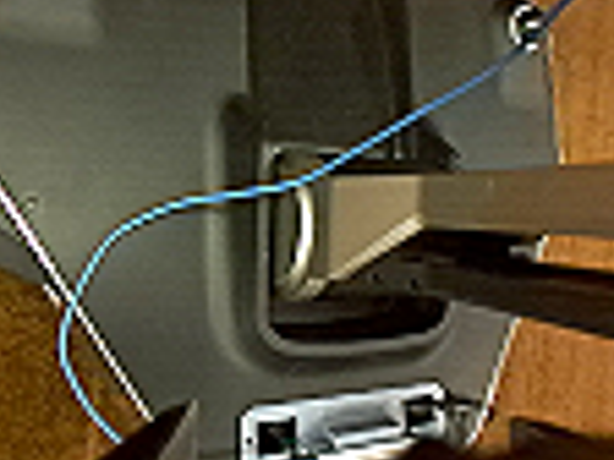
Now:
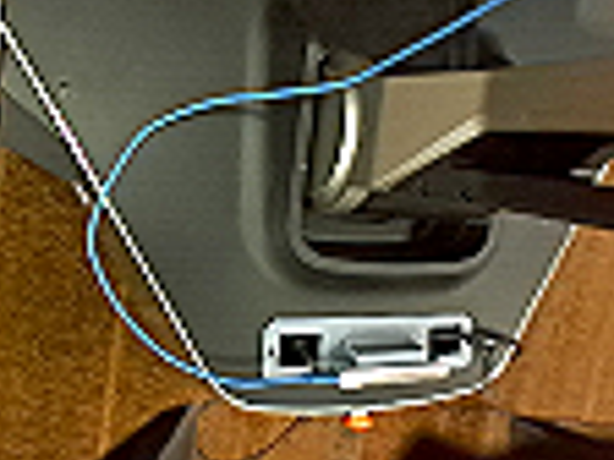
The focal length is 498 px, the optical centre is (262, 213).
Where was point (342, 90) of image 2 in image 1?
[296, 188]
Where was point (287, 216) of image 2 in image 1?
[254, 304]
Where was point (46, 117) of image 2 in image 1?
[13, 230]
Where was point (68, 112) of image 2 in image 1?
[35, 223]
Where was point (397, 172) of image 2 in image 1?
[350, 265]
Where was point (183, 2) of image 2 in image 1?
[143, 114]
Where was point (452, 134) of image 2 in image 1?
[393, 232]
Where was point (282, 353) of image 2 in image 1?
[260, 441]
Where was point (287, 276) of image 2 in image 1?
[259, 364]
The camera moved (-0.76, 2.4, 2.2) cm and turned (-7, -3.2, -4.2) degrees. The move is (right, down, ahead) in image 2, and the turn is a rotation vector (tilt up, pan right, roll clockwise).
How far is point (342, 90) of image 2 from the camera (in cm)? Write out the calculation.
In image 1: (296, 188)
Lens distortion: small
Corrected for the turn = (296, 188) rotated by (7, 3.2, 4.2) degrees = (329, 130)
Disparity in y = 130 - 90 = 40 px
Pixels from centre = 130 - 213 = -83 px
Depth = (focal length × move down - pixels from centre × move ahead) / disparity = (498 × 2.4 - (-83) × 2.2) / 40 = (1195.2 - (-182.6)) / 40 = 1377.8 / 40 = 34.4 cm
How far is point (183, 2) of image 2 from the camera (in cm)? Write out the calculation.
In image 1: (143, 114)
Lens distortion: small
Corrected for the turn = (143, 114) rotated by (7, 3.2, 4.2) degrees = (179, 43)
Disparity in y = 43 - 2 = 41 px
Pixels from centre = 43 - 213 = -170 px
Depth = (focal length × move down - pixels from centre × move ahead) / disparity = (498 × 2.4 - (-170) × 2.2) / 41 = (1195.2 - (-374)) / 41 = 1569.2 / 41 = 38.3 cm
